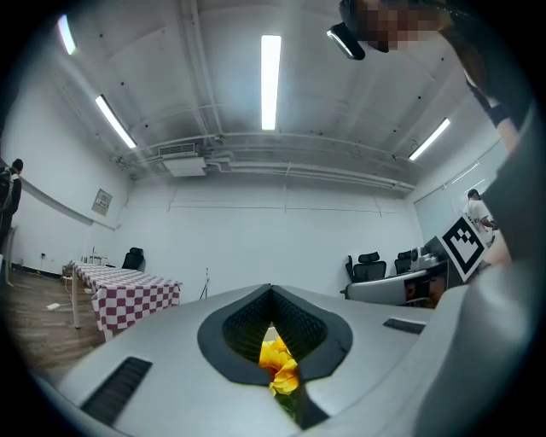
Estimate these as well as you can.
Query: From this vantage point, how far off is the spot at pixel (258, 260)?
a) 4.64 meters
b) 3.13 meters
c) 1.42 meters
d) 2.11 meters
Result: d
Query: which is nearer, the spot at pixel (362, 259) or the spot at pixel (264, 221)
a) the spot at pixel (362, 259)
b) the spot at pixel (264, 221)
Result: a
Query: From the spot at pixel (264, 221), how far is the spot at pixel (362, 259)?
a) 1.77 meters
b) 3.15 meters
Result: a
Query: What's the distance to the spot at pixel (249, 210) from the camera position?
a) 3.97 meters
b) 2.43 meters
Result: b
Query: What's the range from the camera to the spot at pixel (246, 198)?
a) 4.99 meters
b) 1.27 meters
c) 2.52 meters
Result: c
